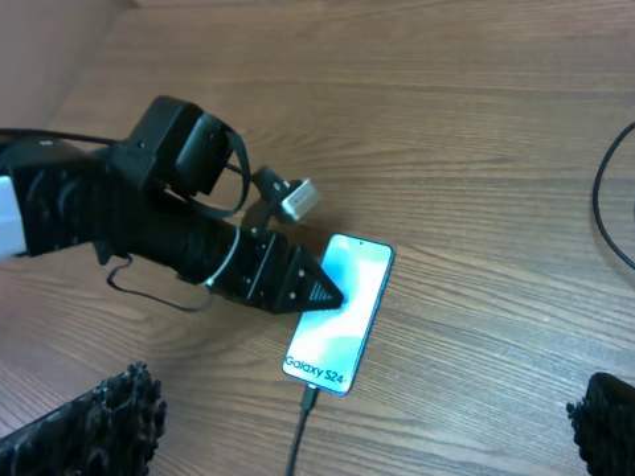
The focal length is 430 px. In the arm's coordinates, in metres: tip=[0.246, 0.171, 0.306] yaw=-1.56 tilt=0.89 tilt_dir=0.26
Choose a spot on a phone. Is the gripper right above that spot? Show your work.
Phone: at (332, 331)
Where the gripper would land: (484, 420)
Error right in the picture ~ -0.145 m
Error up in the picture ~ 0.085 m
Picture right, in the arm's axes = (cos(yaw), sin(yaw)) = (cos(-1.56), sin(-1.56)) = (0.011, -1.000)
Picture up, in the arm's axes = (-sin(yaw), cos(yaw)) = (1.000, 0.011)
Move = error right * picture right + error up * picture up = -0.145 * (0.011, -1.000) + 0.085 * (1.000, 0.011) = (0.083, 0.146) m
Target = tip + move = (0.246, 0.171) + (0.083, 0.146) = (0.329, 0.317) m
Length of the move = sqrt(0.083**2 + 0.146**2) = 0.168 m
Lined up (within 0.02 m)? 0.168 >= 0.02, so no
